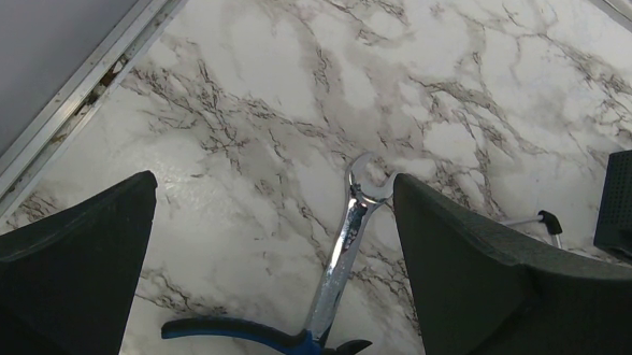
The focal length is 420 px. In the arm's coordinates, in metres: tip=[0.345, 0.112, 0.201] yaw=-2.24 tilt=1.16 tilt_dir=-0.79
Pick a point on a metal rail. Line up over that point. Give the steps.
Metal rail: pixel (128, 50)
Spot straight below the gripper: (221, 218)
Offset right in the picture ≈ -0.081 m
Offset up in the picture ≈ 0.135 m
Picture right, in the arm's axes = (cos(yaw), sin(yaw)) = (cos(-2.24), sin(-2.24)) = (-0.620, -0.784)
Picture up, in the arm's axes = (-sin(yaw), cos(yaw)) = (0.784, -0.620)
Move = offset right × picture right + offset up × picture up = -0.081 × (-0.620, -0.784) + 0.135 × (0.784, -0.620) = (0.156, -0.020) m
New position = tip + move = (0.345, 0.112) + (0.156, -0.020) = (0.501, 0.092) m
Distance to move = √(0.156² + (-0.020)²) = 0.157 m
Already lined up (within 0.02 m)? 0.157 ≥ 0.02, so no
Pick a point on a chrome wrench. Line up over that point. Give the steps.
Chrome wrench: pixel (345, 245)
Spot straight below the gripper: (221, 218)
Offset right in the picture ≈ 0.099 m
Offset up in the picture ≈ -0.021 m
Picture right, in the arm's axes = (cos(yaw), sin(yaw)) = (cos(-2.24), sin(-2.24)) = (-0.620, -0.784)
Picture up, in the arm's axes = (-sin(yaw), cos(yaw)) = (0.784, -0.620)
Move = offset right × picture right + offset up × picture up = 0.099 × (-0.620, -0.784) + (-0.021) × (0.784, -0.620) = (-0.078, -0.065) m
New position = tip + move = (0.345, 0.112) + (-0.078, -0.065) = (0.267, 0.047) m
Distance to move = √((-0.078)² + (-0.065)²) = 0.102 m
Already lined up (within 0.02 m)? 0.102 ≥ 0.02, so no
